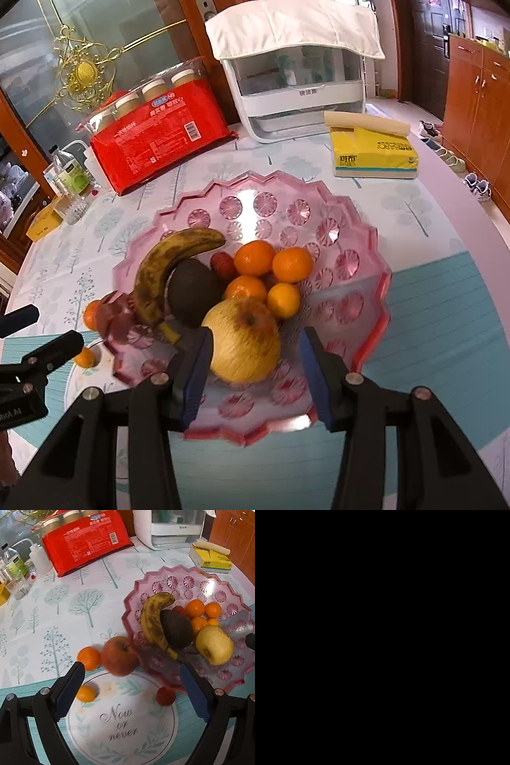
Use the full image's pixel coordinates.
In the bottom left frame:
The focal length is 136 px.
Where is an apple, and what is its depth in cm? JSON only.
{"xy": [119, 656], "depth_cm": 19.9}
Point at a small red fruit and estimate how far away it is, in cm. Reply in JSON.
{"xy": [165, 696], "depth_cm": 19.0}
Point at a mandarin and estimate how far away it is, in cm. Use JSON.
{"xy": [89, 658], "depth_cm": 21.9}
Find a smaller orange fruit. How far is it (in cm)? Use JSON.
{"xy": [86, 694], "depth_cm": 19.8}
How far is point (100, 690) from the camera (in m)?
0.224
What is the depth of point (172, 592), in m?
0.291
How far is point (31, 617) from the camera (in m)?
0.318
